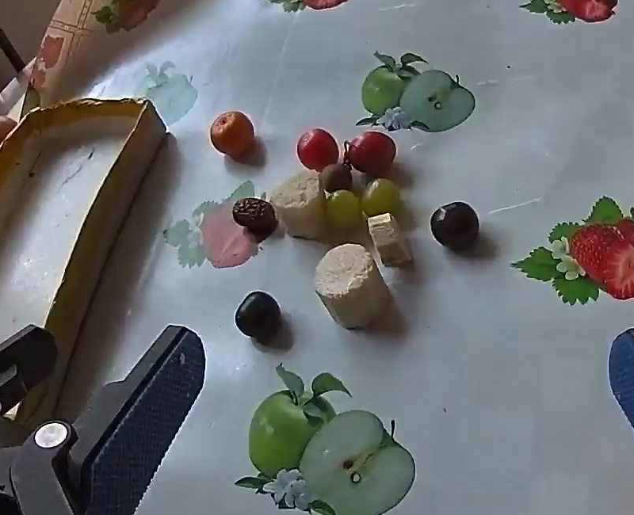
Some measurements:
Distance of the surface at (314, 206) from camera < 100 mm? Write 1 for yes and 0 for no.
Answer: 0
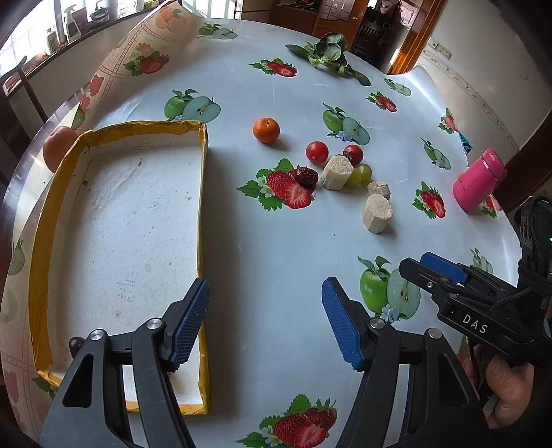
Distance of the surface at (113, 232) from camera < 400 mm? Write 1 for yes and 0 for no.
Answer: 1
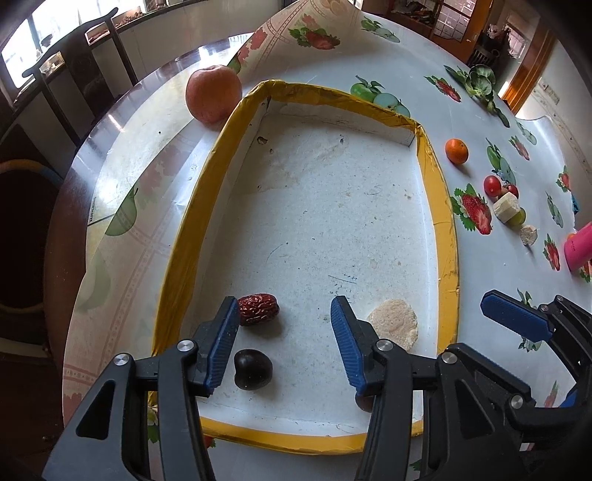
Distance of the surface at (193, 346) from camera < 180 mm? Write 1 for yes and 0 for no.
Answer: 1
